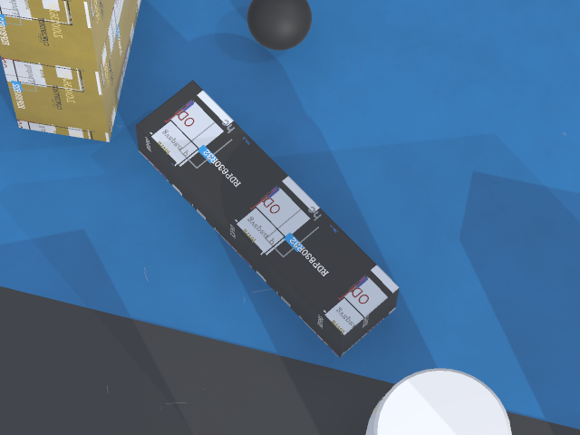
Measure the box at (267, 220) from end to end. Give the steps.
True span ≈ 18.1 cm
Opposite edges: (156, 108), (373, 327)
Apparent span = sqrt((373 - 156)^2 + (327 - 108)^2) = 308 px
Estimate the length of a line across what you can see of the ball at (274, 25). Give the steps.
True span ≈ 3.7 cm
Opposite edges: (248, 25), (310, 25)
Apparent span = 310 - 248 = 62 px
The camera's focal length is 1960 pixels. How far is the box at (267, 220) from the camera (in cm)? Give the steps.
Depth = focal length * true span / apparent span = 1960 * 18.1 / 308 = 115.2 cm
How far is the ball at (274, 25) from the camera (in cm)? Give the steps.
Depth = focal length * true span / apparent span = 1960 * 3.7 / 62 = 117.0 cm
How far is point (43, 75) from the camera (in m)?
1.119
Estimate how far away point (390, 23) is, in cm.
122.5
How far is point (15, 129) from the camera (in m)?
1.192
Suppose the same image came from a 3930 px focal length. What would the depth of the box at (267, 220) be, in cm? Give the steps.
Depth = focal length * true span / apparent span = 3930 * 18.1 / 308 = 231.0 cm
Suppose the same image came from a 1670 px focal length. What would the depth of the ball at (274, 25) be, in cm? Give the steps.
Depth = focal length * true span / apparent span = 1670 * 3.7 / 62 = 99.7 cm
